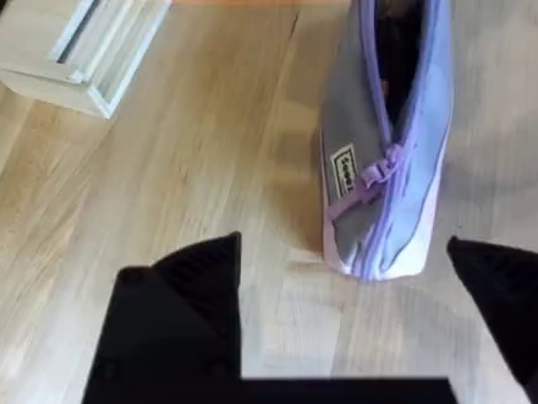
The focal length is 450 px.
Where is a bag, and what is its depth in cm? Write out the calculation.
Pixel: (386, 110)
Opposite edges: (321, 135), (446, 142)
Span in pixels = √((446 - 321)² + (142 - 135)²) = 125 px
Physical span ≈ 8.2 cm
Depth = focal length × physical span / span in pixels = 450 × 8.2 / 125 = 29.5 cm
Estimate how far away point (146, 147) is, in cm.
39.2
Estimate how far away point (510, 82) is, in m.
0.36
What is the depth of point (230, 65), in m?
0.41
